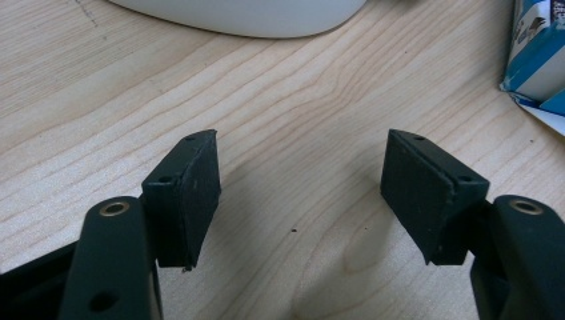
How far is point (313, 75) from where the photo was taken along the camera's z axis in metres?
0.131

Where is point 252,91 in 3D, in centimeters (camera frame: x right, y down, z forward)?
(-1.3, -3.0, 12.6)

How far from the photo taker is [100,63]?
13.2 centimetres

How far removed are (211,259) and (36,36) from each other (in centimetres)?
13.9

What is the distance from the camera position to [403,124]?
0.120 meters

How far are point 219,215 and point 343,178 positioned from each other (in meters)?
0.047

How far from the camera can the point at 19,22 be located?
0.468ft

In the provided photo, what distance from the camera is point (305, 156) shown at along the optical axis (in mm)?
113

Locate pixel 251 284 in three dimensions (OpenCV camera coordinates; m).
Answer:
(-0.010, 0.040, 0.093)

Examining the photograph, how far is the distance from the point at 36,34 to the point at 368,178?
6.65 inches

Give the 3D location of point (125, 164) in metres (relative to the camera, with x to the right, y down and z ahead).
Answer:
(-0.060, 0.002, 0.110)

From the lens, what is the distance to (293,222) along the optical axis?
102mm

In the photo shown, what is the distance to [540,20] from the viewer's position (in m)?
0.113

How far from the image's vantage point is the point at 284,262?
0.096m

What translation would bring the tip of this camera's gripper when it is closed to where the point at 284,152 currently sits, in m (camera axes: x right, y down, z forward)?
(-0.004, 0.002, 0.006)

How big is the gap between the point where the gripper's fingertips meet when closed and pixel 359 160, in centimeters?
2.6

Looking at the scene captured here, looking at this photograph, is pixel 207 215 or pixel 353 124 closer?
pixel 207 215

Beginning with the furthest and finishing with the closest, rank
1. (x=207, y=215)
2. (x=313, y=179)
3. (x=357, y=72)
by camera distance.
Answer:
(x=357, y=72), (x=313, y=179), (x=207, y=215)

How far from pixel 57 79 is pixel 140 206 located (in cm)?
10.3

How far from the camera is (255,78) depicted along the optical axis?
12.9 centimetres

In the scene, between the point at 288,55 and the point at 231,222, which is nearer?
the point at 231,222

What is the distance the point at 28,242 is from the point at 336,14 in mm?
153

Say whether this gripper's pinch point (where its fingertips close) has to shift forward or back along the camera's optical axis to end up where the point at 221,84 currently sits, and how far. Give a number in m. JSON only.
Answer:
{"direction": "forward", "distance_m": 0.020}

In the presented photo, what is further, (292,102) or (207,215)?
(292,102)

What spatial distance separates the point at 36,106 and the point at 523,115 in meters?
0.207

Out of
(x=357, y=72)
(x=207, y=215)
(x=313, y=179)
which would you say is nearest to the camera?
(x=207, y=215)

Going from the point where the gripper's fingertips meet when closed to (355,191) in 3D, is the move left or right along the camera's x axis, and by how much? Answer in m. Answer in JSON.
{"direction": "right", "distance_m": 0.022}
